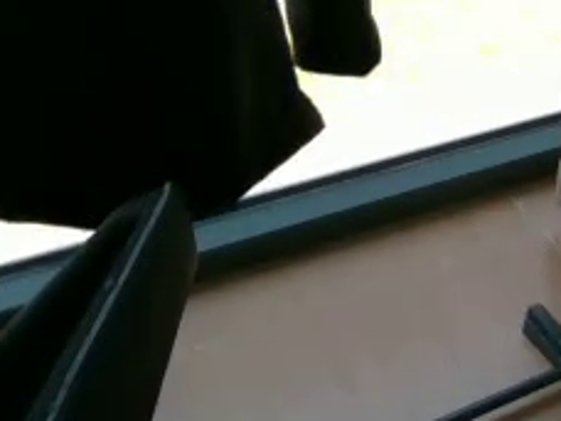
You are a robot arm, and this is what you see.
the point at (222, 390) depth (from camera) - 109.0 centimeters
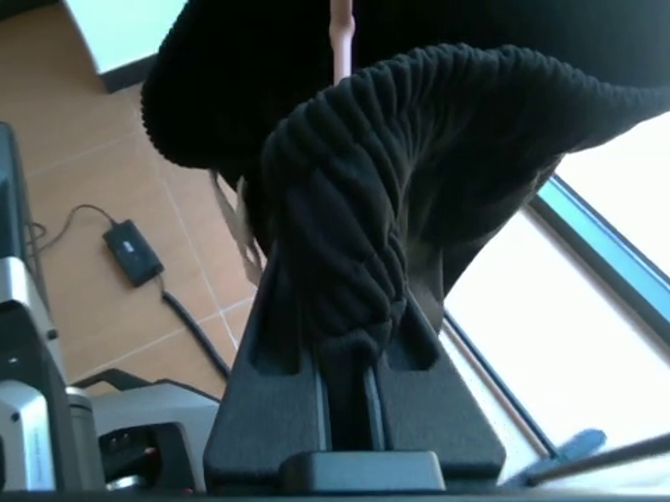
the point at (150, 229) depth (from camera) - 136.3 centimeters
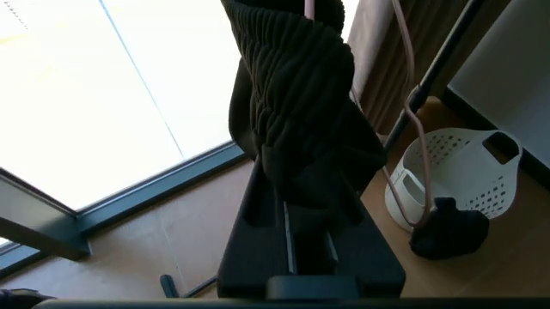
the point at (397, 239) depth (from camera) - 118.4 centimeters
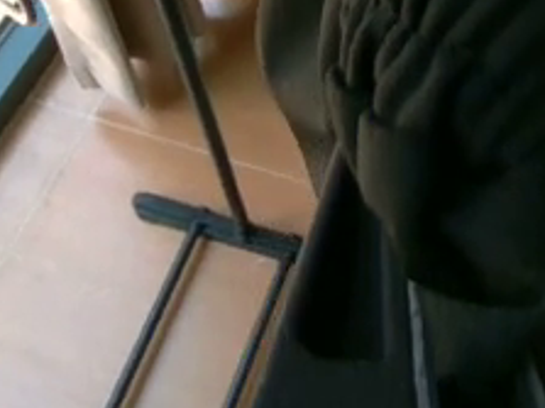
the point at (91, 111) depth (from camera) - 146.4 centimeters
